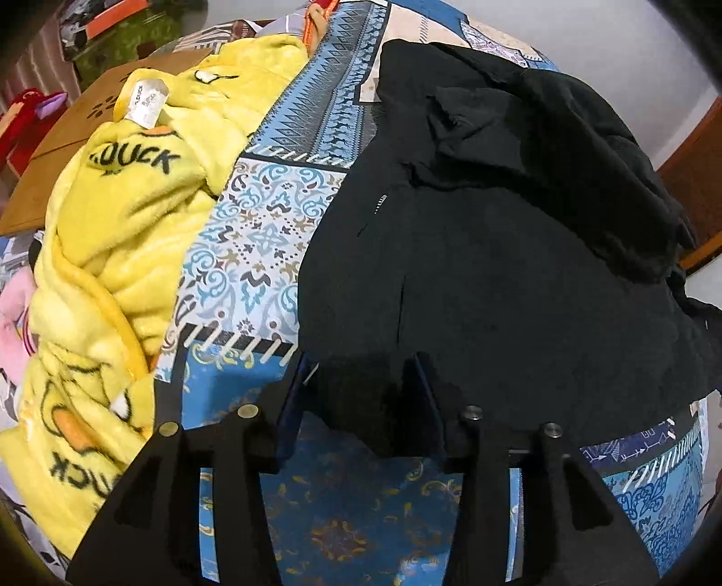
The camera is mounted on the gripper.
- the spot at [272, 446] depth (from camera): 7 cm
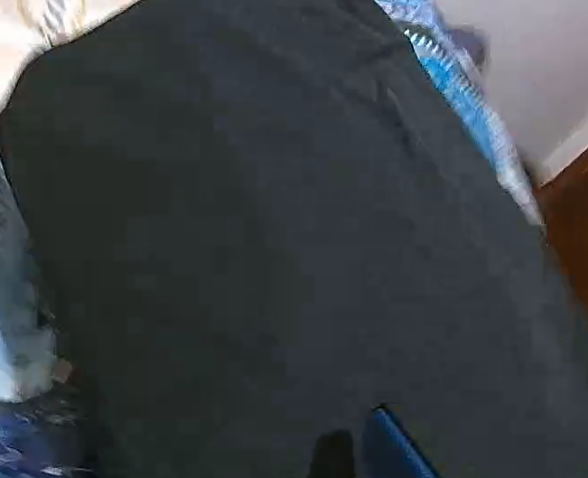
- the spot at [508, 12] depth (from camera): 157 cm
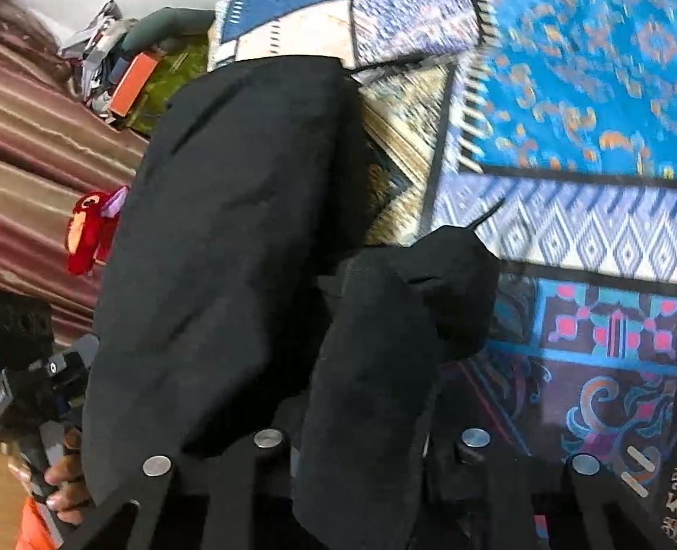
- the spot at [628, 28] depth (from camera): 13 cm
